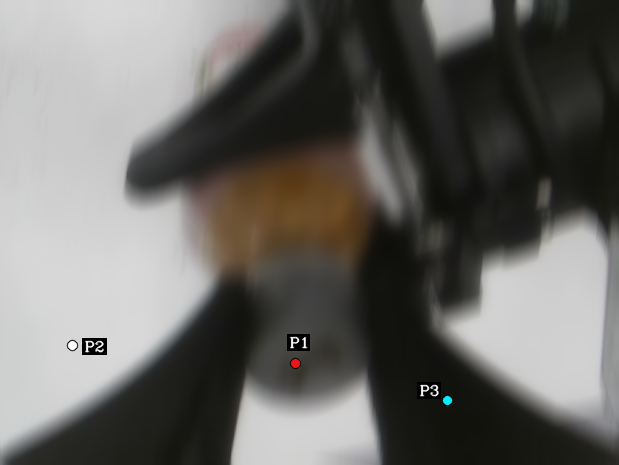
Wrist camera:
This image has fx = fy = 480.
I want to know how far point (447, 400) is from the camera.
about 7.1 cm
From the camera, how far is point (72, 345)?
about 37.4 cm
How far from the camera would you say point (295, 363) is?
about 10.1 cm
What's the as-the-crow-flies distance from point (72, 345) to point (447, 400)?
about 36.8 cm
